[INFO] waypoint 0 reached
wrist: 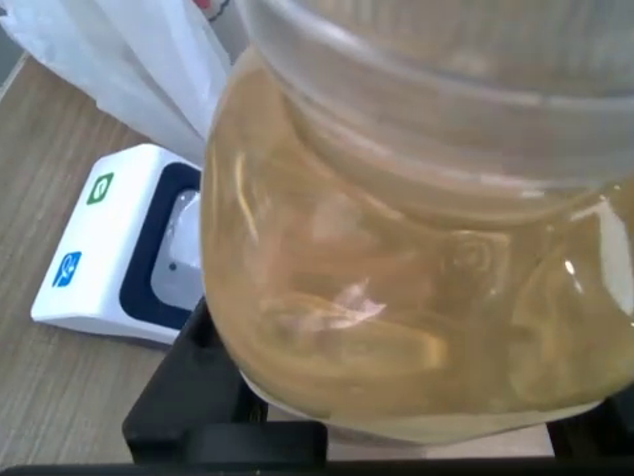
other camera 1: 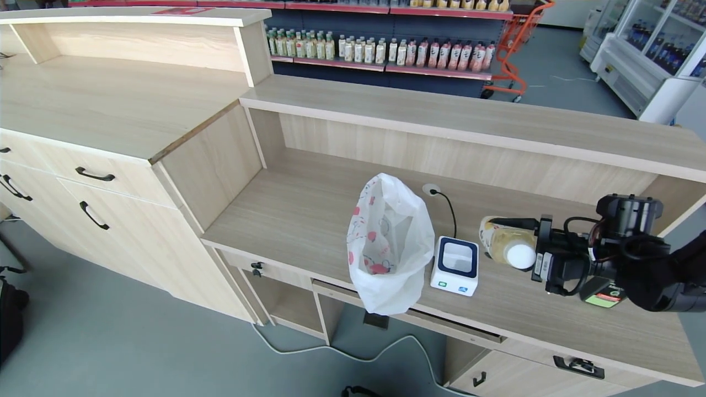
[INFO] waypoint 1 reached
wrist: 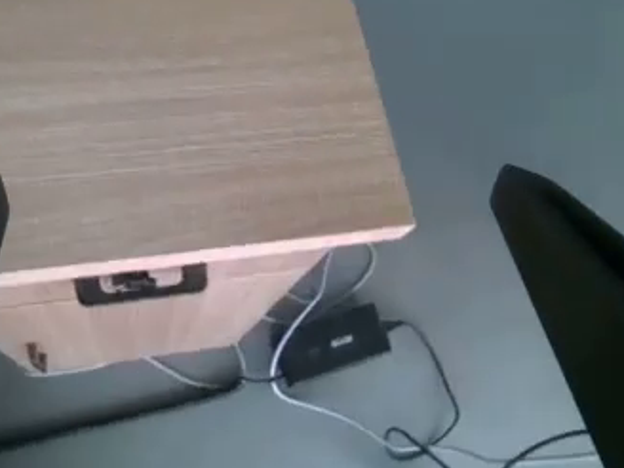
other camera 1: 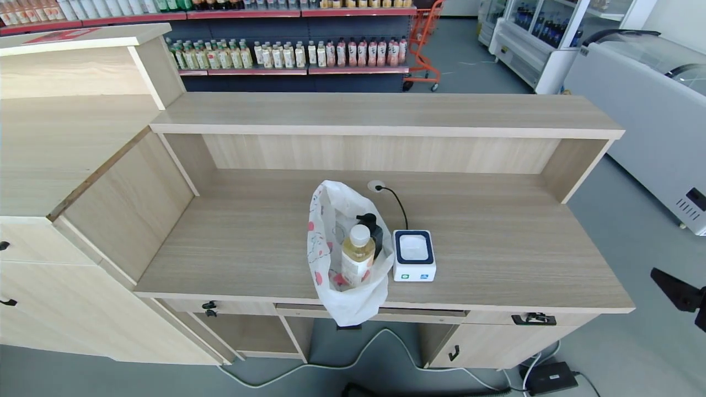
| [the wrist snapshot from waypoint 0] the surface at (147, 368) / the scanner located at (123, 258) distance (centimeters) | 9 |
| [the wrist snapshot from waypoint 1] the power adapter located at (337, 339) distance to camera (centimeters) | 115 |
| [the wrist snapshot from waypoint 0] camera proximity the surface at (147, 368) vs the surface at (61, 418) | surface at (61, 418) |
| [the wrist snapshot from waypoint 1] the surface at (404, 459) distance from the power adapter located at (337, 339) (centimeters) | 23 |
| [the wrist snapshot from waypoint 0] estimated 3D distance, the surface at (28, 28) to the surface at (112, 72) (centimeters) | 4 |
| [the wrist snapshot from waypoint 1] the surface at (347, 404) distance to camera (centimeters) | 115 |
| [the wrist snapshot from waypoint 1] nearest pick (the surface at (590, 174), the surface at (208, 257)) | surface at (208, 257) |
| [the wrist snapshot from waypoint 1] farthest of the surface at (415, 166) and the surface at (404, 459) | surface at (415, 166) |
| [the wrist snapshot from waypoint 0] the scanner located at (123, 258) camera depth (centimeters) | 21 |
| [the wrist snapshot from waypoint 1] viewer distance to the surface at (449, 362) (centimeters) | 123 |
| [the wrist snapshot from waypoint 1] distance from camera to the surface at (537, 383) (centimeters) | 127 |
